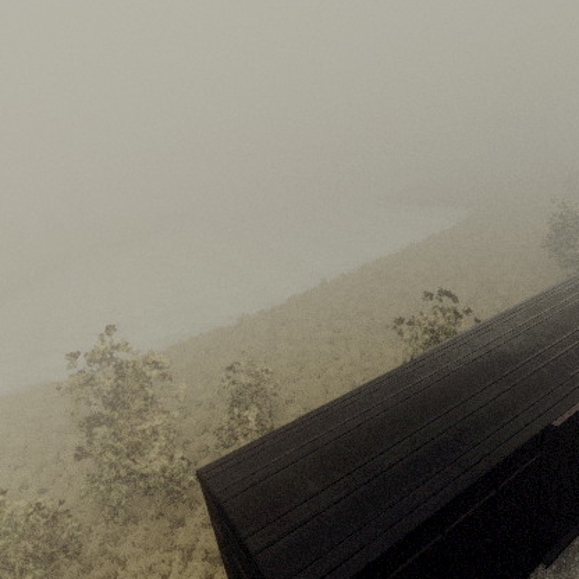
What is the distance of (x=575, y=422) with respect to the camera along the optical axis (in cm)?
826

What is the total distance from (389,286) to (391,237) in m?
16.6

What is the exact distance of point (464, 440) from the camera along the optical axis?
746 centimetres

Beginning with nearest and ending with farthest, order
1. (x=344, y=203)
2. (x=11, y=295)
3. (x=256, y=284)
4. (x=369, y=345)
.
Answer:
1. (x=369, y=345)
2. (x=256, y=284)
3. (x=11, y=295)
4. (x=344, y=203)

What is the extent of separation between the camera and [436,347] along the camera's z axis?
35.6 ft

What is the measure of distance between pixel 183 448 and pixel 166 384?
5.41 m

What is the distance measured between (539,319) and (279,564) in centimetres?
873

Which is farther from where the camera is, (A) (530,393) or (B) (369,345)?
(B) (369,345)

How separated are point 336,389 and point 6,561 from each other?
12.1 meters

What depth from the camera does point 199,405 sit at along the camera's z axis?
2053 centimetres

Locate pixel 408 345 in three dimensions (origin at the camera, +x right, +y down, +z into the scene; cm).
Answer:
(417, 196, 1503)

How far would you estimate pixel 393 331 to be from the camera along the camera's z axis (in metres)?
22.8

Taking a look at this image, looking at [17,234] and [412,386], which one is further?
[17,234]

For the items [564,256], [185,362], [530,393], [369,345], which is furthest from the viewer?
[564,256]

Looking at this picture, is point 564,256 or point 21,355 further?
point 21,355

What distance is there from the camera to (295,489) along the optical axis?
702 cm

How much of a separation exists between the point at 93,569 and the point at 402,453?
35.5 feet
